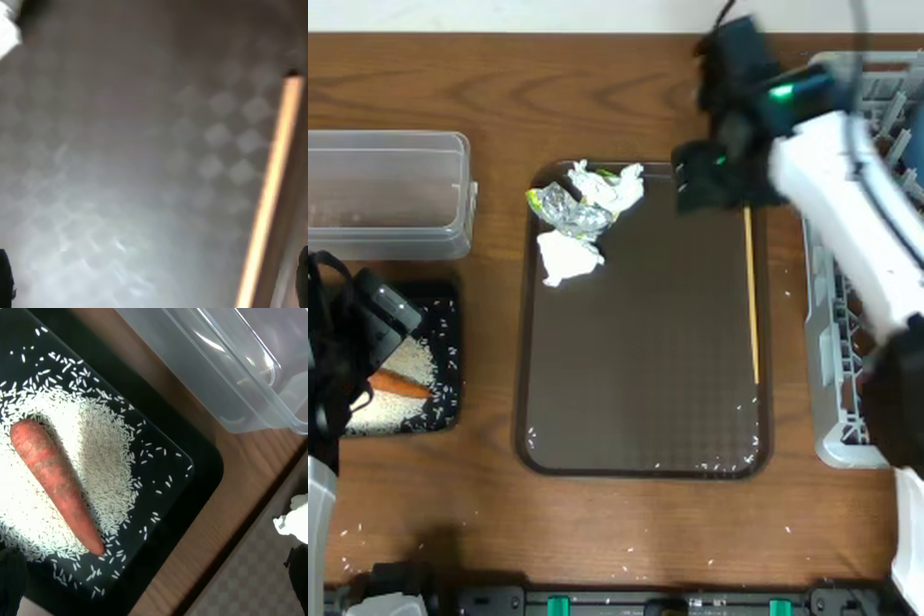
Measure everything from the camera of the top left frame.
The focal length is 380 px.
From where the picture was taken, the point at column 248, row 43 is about 19.3 cm away.
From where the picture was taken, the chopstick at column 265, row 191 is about 21.0 cm away.
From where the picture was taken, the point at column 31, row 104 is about 20.9 cm away.
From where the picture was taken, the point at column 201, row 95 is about 20.1 cm away.
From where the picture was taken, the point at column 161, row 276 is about 22.6 cm away.
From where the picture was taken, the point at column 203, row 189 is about 21.2 cm away.
